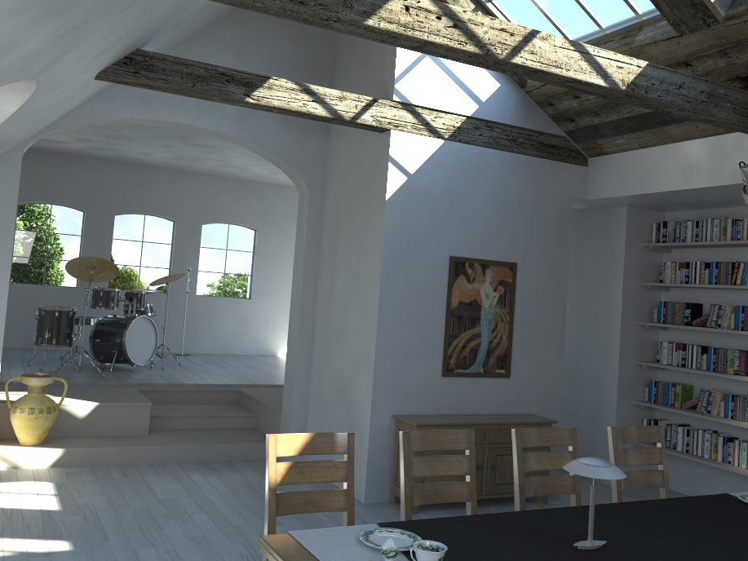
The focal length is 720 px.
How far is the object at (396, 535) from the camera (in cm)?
285.2
